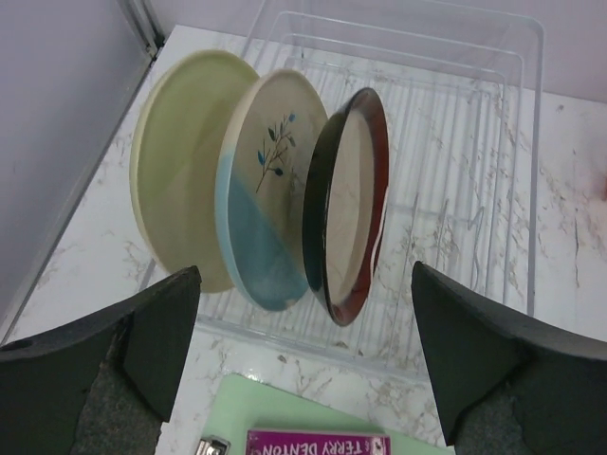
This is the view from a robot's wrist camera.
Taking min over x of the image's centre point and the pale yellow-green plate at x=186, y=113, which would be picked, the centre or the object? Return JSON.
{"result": "the object"}

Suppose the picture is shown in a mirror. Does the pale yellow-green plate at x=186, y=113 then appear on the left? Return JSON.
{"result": "no"}

